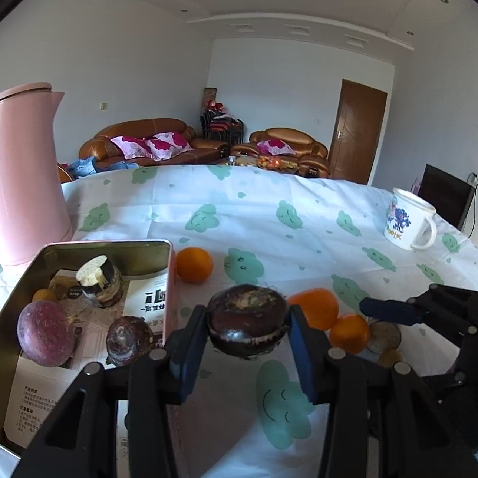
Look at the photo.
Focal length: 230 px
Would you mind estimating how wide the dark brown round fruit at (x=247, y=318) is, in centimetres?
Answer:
4 cm
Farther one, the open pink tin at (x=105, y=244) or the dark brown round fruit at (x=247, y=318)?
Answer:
the open pink tin
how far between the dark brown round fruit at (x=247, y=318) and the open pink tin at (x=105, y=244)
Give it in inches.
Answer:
7 in
